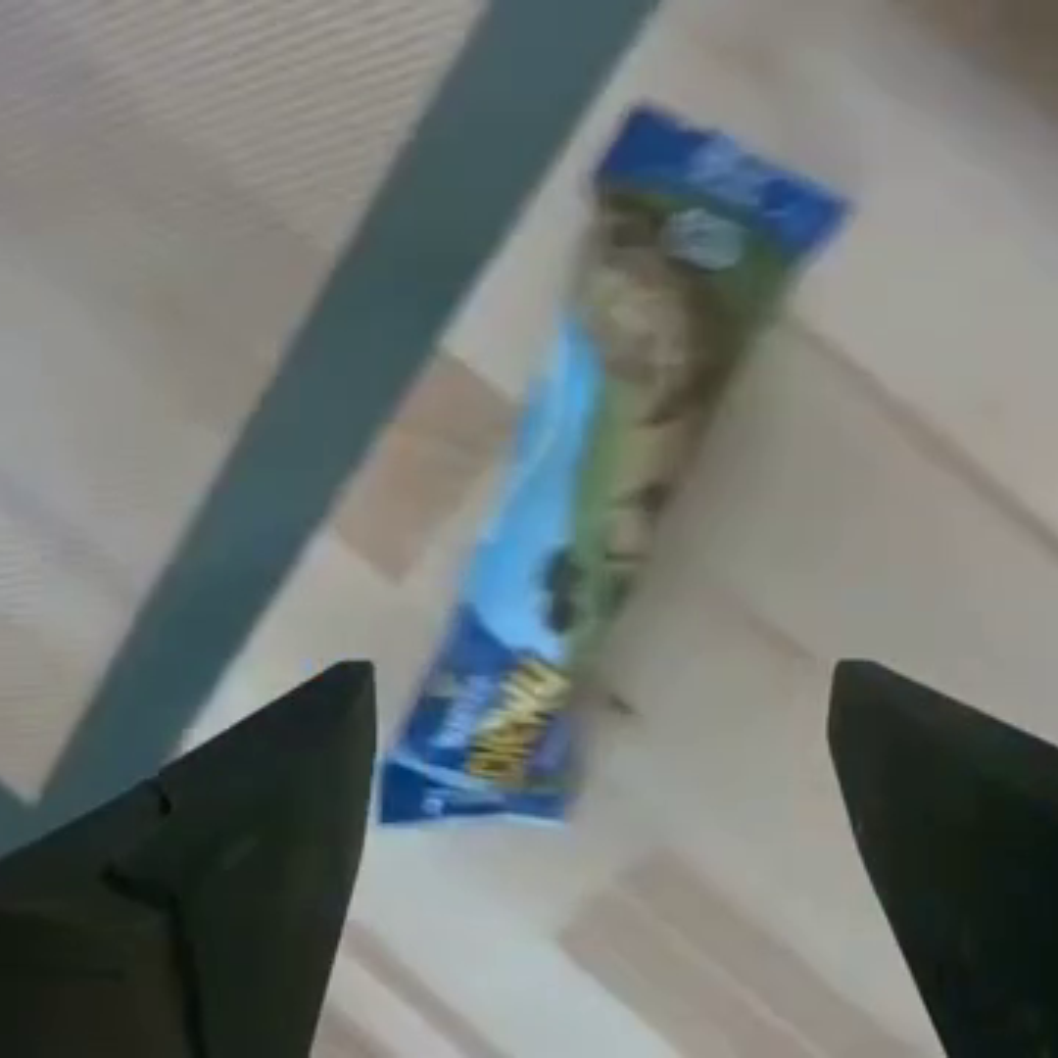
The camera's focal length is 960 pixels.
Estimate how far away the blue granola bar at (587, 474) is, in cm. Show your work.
Real size: about 13.0 cm
Edge pixels: (426, 820), (740, 149)
Size in the image = sqrt((740 - 426)^2 + (820 - 149)^2) = 741 px
Distance from the camera = focal length * real size / size in the image = 960 * 13.0 / 741 = 16.8 cm
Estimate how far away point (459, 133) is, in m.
0.165
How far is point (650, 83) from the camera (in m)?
0.155
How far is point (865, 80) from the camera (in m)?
0.146
